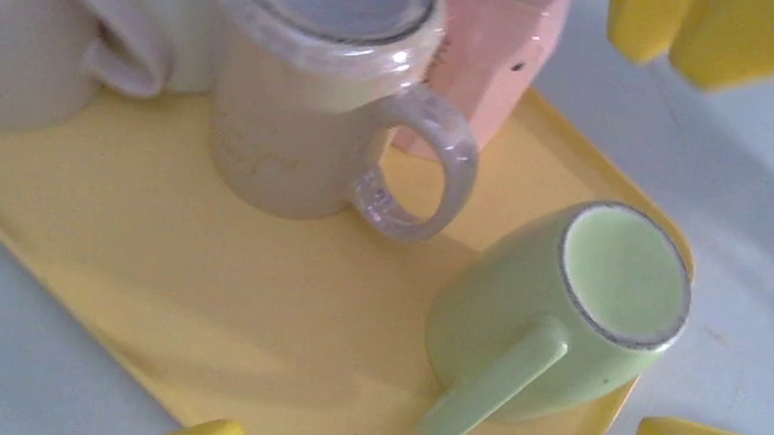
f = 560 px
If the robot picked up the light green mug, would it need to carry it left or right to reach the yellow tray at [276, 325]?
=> left
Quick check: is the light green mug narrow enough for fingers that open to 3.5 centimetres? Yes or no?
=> no
